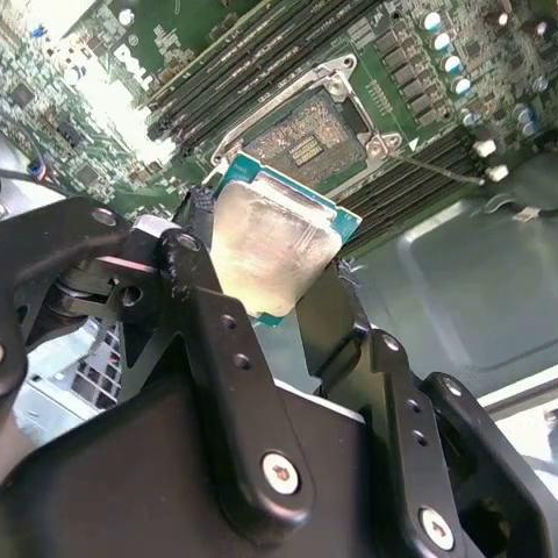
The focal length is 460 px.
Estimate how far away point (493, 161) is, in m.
0.272
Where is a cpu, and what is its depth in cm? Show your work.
Pixel: (272, 249)
Opposite edges: (212, 213), (318, 273)
Span in pixels = √((318 − 212)² + (273 − 213)²) = 122 px
Actual span ≈ 4.0 cm
Distance from the camera = focal length × actual span / span in pixels = 460 × 4.0 / 122 = 15.1 cm
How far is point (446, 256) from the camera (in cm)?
28.6
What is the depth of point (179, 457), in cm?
6.5
